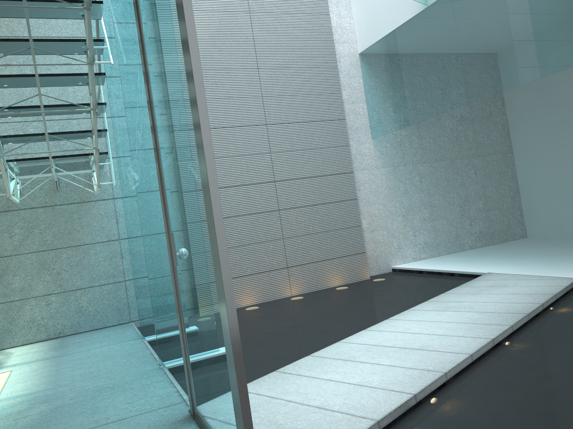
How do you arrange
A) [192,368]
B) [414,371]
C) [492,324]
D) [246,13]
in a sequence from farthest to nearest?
[246,13] → [492,324] → [414,371] → [192,368]

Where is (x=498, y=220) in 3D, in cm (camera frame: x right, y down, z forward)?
(289, 31, 676)

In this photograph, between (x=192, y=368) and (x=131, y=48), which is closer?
(x=192, y=368)

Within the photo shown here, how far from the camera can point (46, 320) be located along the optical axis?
4508mm

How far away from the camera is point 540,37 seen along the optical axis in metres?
3.83

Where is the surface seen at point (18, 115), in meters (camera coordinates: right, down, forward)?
(-1.90, -0.58, 3.52)

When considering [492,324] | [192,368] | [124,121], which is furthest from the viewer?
[124,121]

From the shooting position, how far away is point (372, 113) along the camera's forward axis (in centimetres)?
600

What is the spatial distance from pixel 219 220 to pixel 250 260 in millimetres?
3752

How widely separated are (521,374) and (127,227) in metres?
2.87

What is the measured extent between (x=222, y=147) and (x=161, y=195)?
2.98 m

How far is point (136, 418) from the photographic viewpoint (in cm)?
224

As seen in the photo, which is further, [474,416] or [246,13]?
[246,13]

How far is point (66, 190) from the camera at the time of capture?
4.67 metres

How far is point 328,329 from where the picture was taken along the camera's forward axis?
142 inches

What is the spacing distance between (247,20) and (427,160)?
2.85m

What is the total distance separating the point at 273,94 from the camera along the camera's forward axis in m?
5.42

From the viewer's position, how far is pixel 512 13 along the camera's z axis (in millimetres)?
4039

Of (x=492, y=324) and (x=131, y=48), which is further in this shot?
(x=492, y=324)

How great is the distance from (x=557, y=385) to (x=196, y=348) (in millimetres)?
1493

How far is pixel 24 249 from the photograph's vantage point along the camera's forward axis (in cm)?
449

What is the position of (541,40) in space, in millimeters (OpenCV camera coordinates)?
(1970, -1212, 3824)

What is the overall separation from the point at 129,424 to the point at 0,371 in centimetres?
194
